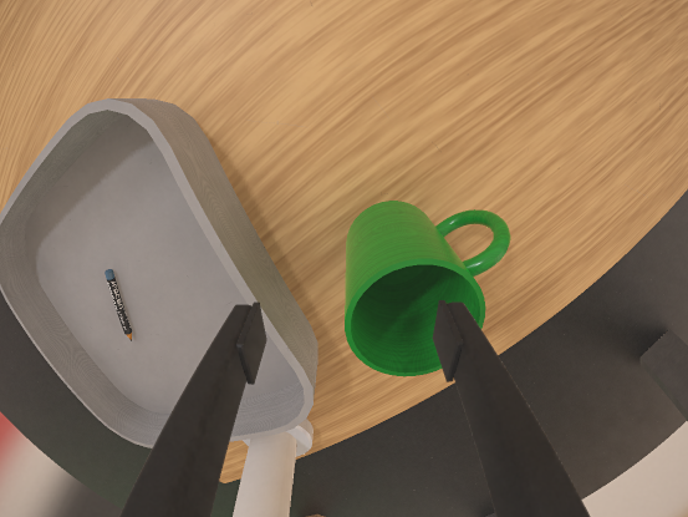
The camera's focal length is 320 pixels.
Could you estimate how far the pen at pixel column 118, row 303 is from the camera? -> It's 26.8 centimetres away.
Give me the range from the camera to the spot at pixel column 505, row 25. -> 17.6 centimetres from the camera.
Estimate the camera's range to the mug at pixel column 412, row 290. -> Maybe 24.3 centimetres.
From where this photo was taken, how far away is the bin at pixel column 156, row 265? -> Somewhere near 25.8 centimetres.
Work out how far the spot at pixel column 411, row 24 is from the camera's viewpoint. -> Its depth is about 18.1 centimetres.
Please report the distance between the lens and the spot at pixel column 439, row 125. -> That's 21.2 centimetres.
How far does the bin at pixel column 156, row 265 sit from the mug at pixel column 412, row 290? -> It's about 22.5 centimetres.
